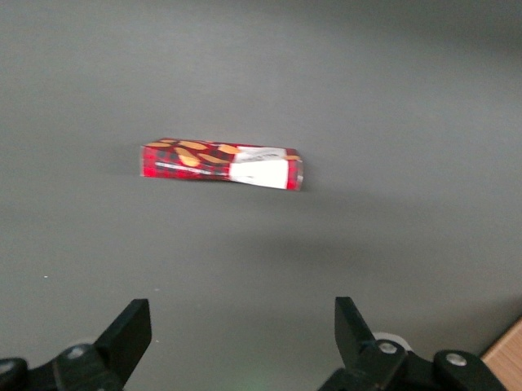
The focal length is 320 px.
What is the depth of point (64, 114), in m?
0.50
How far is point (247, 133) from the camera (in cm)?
50.6
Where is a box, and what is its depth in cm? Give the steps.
Pixel: (220, 163)
Edges: (142, 156), (303, 170)
Size in pixels = √((303 - 142)² + (170 - 156)²) = 162 px
True size ≈ 21.4 cm
Distance = focal length · true size / size in pixels = 320 · 21.4 / 162 = 42.3 cm
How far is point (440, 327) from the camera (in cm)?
59.6
